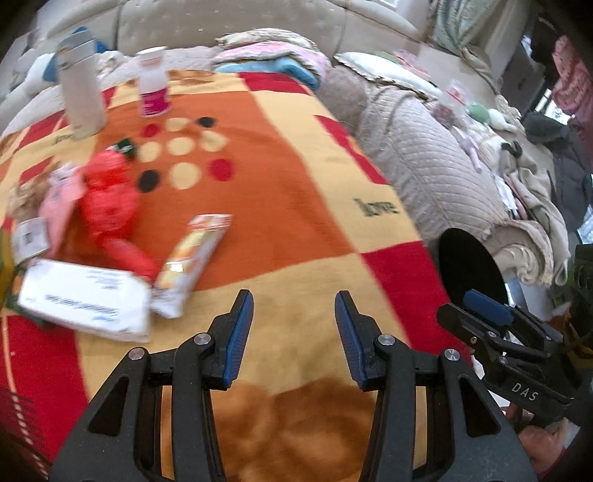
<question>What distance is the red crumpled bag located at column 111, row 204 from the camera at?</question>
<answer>Somewhere near 126 mm.</answer>
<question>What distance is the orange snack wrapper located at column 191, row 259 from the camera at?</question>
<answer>Somewhere near 147 mm.</answer>
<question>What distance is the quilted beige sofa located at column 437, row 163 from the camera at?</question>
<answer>Somewhere near 694 mm.</answer>
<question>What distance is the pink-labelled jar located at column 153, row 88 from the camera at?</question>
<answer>Somewhere near 217 mm.</answer>
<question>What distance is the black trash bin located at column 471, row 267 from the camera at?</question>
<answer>Somewhere near 324 mm.</answer>
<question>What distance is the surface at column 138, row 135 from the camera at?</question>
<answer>Somewhere near 223 mm.</answer>
